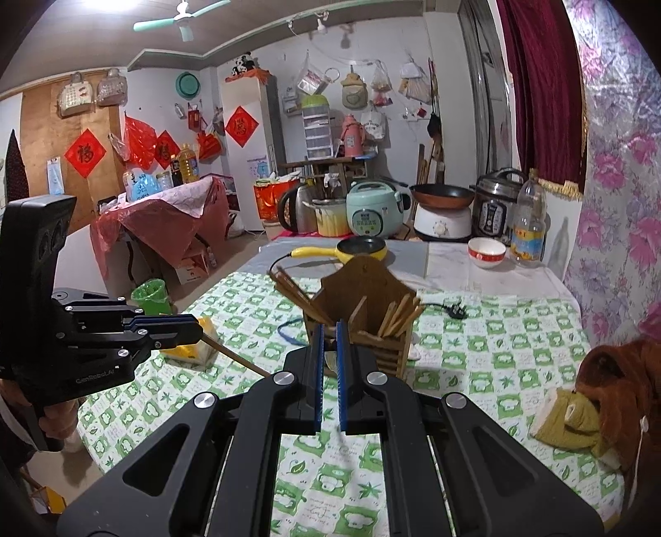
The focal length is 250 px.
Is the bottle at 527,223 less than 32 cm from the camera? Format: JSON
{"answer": false}

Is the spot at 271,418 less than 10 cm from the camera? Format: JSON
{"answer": true}

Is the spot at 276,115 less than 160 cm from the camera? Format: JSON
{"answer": false}

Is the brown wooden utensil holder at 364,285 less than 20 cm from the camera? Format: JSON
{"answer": false}

